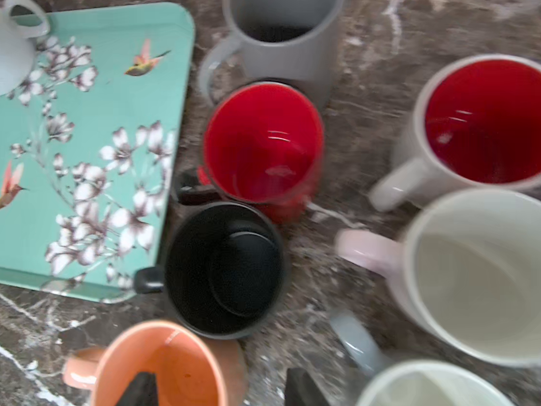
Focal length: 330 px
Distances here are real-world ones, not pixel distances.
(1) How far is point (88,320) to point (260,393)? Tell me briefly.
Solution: Straight-line distance, point (88,320) to point (260,393): 176 millimeters.
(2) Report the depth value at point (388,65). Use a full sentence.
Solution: The range from the camera to point (388,65) is 324 millimeters.
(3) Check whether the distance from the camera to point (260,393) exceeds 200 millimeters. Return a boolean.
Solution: true
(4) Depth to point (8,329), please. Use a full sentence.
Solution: From the viewpoint of this photo, point (8,329) is 303 millimeters away.
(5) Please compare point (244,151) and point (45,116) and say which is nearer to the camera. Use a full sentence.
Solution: Of point (244,151) and point (45,116), the camera is closer to point (244,151).
